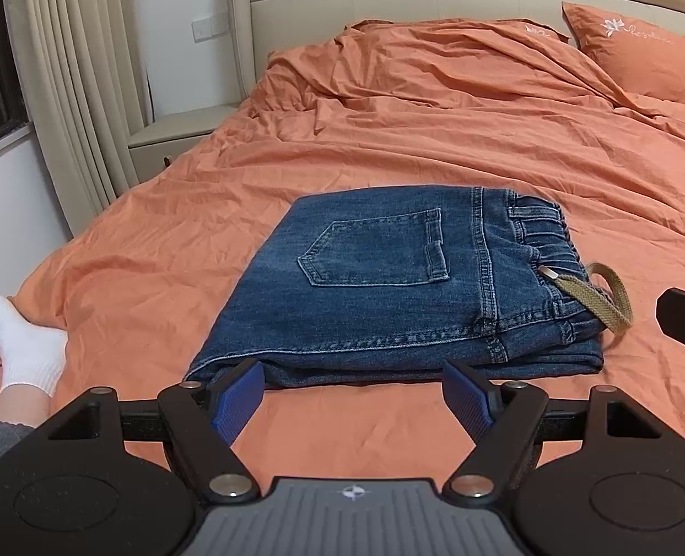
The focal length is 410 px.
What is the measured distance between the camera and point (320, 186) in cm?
56.5

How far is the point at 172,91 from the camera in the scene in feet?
5.049

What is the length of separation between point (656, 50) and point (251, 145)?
3.979 feet

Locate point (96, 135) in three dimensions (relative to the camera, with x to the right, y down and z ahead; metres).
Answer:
(-0.863, -0.487, 1.188)

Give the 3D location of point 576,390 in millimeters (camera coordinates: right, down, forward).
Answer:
(176, 87, 268)

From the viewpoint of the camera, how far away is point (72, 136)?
1.069 metres

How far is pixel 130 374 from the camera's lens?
1.073 feet

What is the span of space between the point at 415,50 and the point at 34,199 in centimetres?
127.6

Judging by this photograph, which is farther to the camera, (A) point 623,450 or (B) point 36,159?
(B) point 36,159

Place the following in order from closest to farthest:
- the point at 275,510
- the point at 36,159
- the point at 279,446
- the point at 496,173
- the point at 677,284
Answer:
the point at 275,510 → the point at 279,446 → the point at 677,284 → the point at 496,173 → the point at 36,159

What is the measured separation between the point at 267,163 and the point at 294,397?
45.0cm

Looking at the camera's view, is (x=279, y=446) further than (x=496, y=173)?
No

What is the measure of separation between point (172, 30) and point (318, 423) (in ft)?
5.612

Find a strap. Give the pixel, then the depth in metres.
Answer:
[599, 299], 0.281 metres

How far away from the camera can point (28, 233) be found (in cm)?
107.6

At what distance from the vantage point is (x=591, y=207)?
464 millimetres

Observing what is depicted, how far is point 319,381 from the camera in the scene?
0.999ft

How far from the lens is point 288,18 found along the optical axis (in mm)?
1198

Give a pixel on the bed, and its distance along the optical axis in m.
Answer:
(462, 142), 0.679 m

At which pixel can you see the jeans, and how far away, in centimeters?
(395,285), 33.6 centimeters
